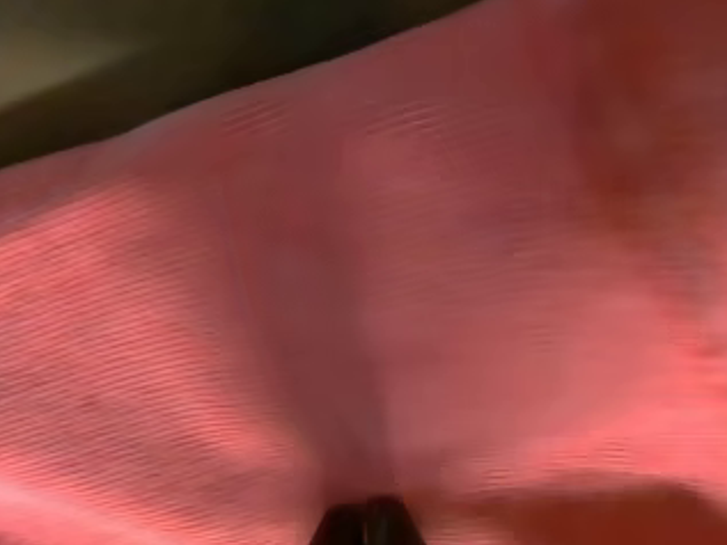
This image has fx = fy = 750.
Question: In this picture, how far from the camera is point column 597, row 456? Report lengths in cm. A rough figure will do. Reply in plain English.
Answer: Relative to the camera, point column 597, row 456 sits at a depth of 10 cm.

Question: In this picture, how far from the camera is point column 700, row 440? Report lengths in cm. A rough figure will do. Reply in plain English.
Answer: Relative to the camera, point column 700, row 440 sits at a depth of 9 cm.

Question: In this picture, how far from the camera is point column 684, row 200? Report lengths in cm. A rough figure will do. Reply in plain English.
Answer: Relative to the camera, point column 684, row 200 sits at a depth of 8 cm.

